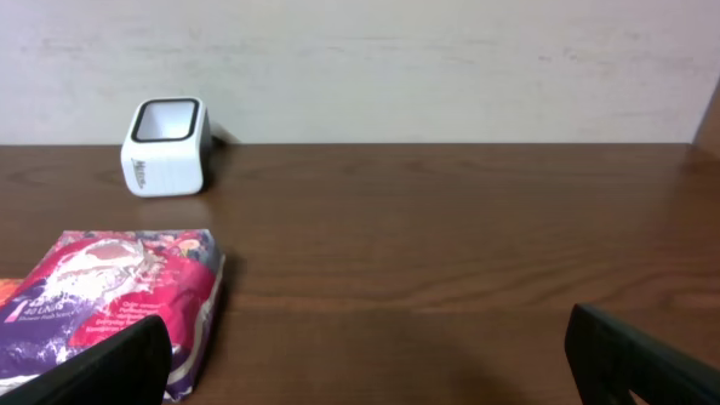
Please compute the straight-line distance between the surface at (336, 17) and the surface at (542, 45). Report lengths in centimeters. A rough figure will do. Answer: approx. 29 cm
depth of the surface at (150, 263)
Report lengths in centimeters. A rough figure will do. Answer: approx. 27 cm
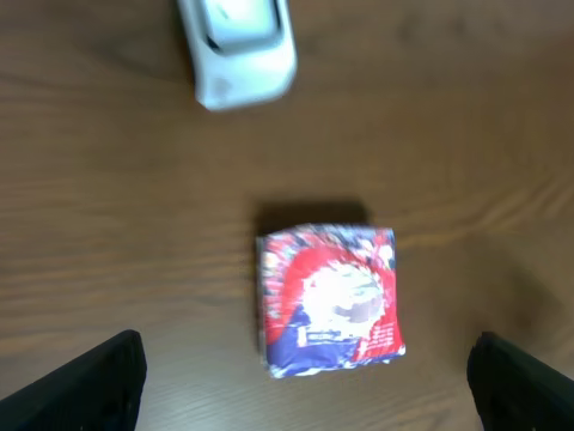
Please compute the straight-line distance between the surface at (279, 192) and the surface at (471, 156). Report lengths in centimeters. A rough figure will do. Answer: approx. 26 cm
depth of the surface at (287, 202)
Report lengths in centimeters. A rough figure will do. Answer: approx. 39 cm
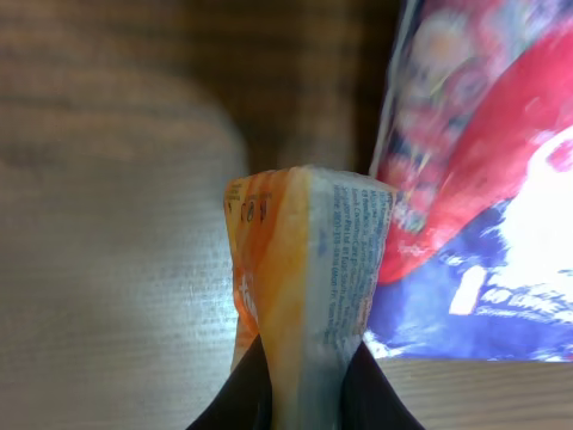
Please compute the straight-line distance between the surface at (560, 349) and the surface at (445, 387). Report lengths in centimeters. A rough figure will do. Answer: approx. 9 cm
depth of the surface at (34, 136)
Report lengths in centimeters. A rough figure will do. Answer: approx. 14 cm
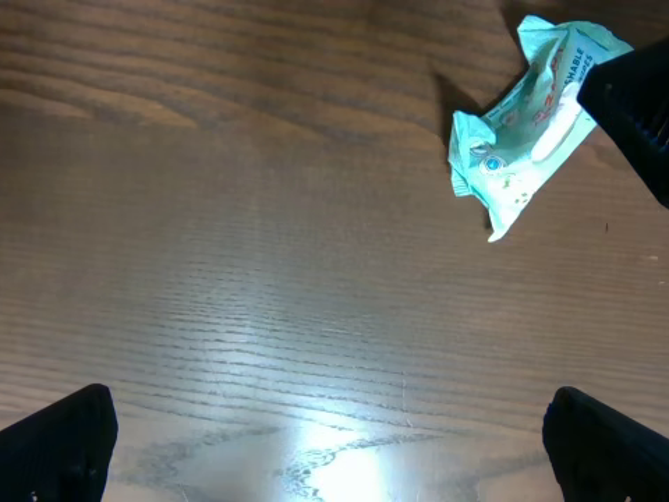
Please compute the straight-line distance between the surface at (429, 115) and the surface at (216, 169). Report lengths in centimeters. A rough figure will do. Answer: approx. 13 cm
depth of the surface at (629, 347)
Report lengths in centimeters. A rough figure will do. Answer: approx. 30 cm
